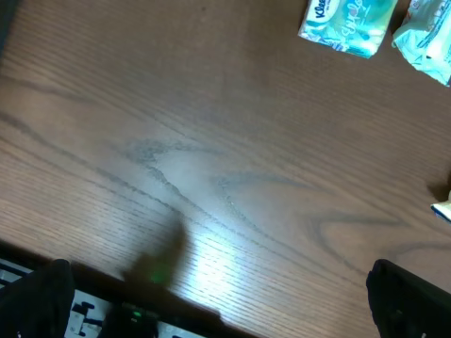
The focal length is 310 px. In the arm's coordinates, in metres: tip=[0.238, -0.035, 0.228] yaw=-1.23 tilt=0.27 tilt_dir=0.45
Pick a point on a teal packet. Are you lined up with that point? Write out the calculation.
Teal packet: pixel (429, 36)
Going straight down, the gripper lands at: (222, 159)
Gap right in the picture ≈ 0.176 m
Gap up in the picture ≈ 0.117 m
Picture right, in the arm's axes = (cos(yaw), sin(yaw)) = (cos(-1.23), sin(-1.23)) = (0.334, -0.942)
Picture up, in the arm's axes = (-sin(yaw), cos(yaw)) = (0.942, 0.334)
Move = gap right × picture right + gap up × picture up = 0.176 × (0.334, -0.942) + 0.117 × (0.942, 0.334) = (0.169, -0.127) m
New position = tip + move = (0.238, -0.035) + (0.169, -0.127) = (0.407, -0.162) m
Distance to move = √(0.169² + (-0.127)²) = 0.211 m
Lined up (within 0.02 m)? 0.211 ≥ 0.02, so no
